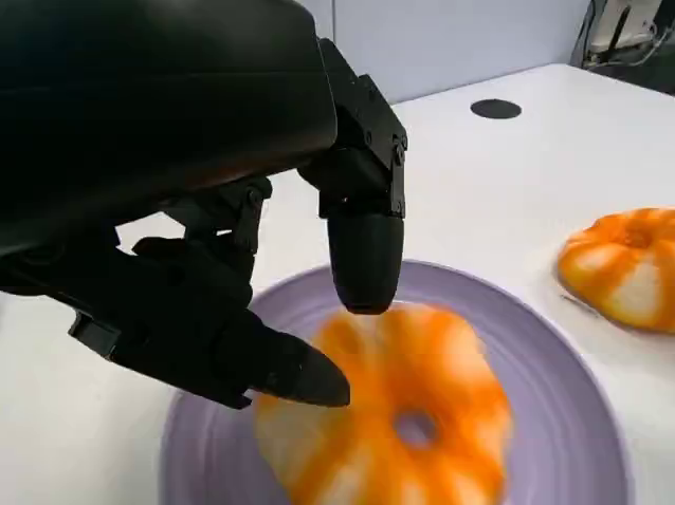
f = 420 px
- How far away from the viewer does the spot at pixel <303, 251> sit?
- 307 mm.
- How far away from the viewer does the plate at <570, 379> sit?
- 195 mm.
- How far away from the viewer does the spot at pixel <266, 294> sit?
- 244 mm.
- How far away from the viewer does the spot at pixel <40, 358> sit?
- 252 mm.
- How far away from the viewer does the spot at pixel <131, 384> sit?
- 235 mm.
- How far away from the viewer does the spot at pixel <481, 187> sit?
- 351 mm.
